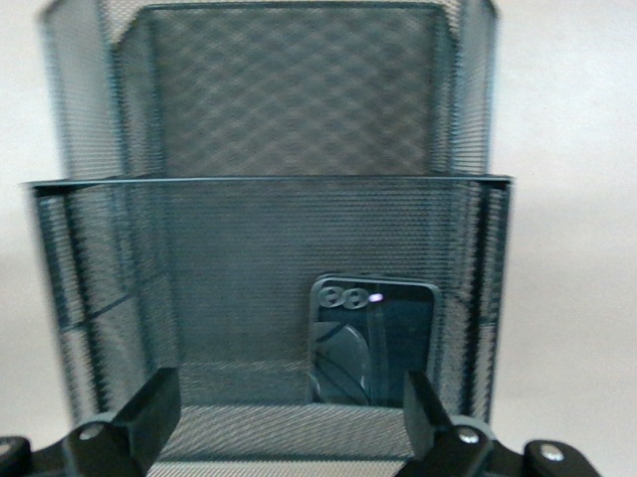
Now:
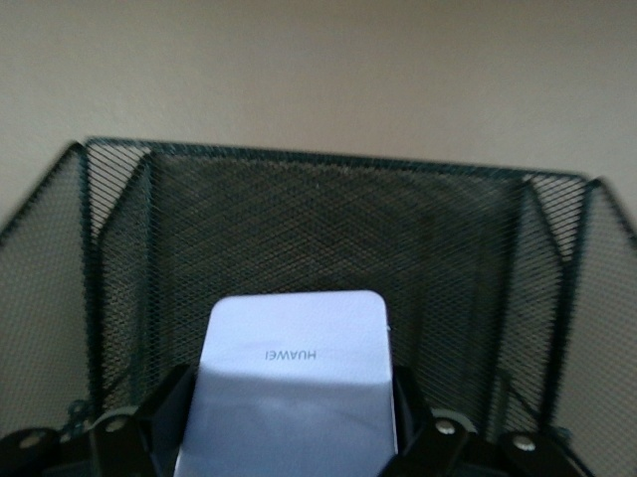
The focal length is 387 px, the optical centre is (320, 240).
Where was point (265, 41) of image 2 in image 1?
out of view
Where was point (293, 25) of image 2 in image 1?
out of view
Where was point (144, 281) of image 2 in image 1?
[152, 112]
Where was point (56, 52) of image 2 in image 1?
out of view
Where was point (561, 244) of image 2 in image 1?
[456, 34]
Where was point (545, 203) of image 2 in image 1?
[451, 16]
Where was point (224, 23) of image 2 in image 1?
out of view
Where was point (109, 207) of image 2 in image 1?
[121, 32]
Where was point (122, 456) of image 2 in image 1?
on the gripper
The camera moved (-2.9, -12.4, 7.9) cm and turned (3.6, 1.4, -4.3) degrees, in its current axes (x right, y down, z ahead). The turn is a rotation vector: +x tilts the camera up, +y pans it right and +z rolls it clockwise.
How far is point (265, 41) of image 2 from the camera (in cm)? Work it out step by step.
Match in image 1: out of view, so can't triangulate
Depth ≈ 23.4 cm
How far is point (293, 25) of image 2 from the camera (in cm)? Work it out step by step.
Match in image 1: out of view, so can't triangulate
Depth ≈ 23.2 cm
